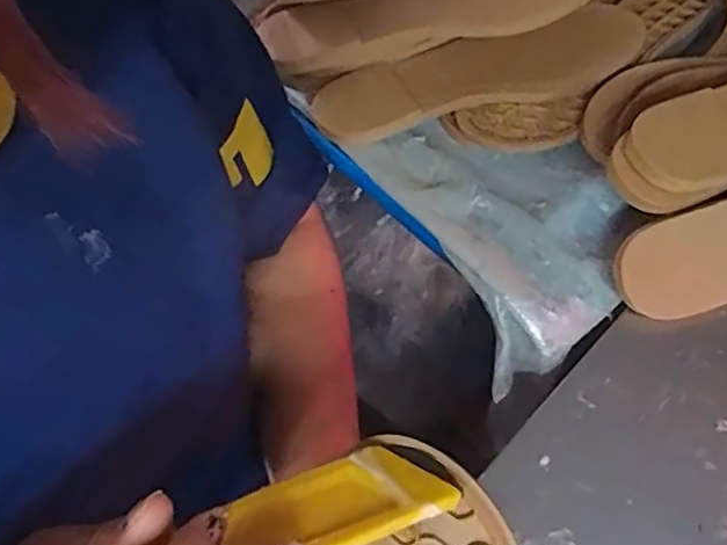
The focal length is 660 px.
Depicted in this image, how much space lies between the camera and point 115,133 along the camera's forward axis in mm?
238

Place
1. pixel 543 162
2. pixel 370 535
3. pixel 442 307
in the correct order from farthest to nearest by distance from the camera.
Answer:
pixel 442 307 → pixel 543 162 → pixel 370 535

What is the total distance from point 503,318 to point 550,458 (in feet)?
0.270

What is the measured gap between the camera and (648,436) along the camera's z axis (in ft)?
1.123

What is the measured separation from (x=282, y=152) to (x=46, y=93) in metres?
0.157

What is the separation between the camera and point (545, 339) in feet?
1.209

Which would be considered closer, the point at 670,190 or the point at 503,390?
the point at 670,190

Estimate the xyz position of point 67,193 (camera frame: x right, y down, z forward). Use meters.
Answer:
(-0.097, -0.027, 0.227)

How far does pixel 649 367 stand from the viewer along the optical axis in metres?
0.359

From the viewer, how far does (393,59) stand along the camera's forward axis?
46.7 cm

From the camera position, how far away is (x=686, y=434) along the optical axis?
0.341 meters

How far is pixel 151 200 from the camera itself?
0.826 feet

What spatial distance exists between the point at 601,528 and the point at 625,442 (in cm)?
4.6

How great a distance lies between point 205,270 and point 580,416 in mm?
211

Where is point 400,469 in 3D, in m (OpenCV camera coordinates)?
(0.015, 0.073, 0.246)

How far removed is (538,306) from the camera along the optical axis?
37.0 centimetres

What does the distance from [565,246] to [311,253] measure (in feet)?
0.507

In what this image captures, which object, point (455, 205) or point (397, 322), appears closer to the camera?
point (455, 205)

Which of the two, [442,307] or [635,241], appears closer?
[635,241]

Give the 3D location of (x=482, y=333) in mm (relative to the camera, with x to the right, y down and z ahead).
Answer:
(126, 63, 676)

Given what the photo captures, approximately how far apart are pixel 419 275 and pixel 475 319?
80 millimetres

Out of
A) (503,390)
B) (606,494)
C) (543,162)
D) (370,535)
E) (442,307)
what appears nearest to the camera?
(370,535)

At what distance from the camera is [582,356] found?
36.8 cm
